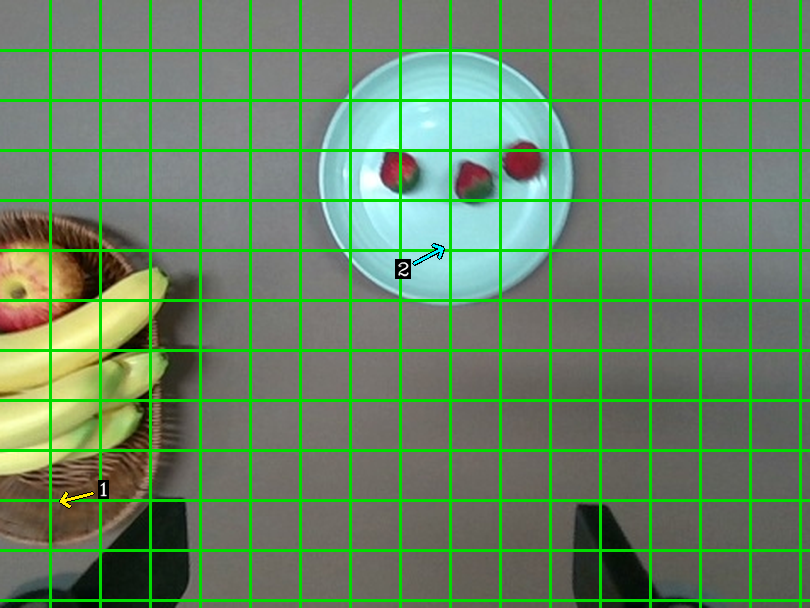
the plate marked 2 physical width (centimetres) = 20.1
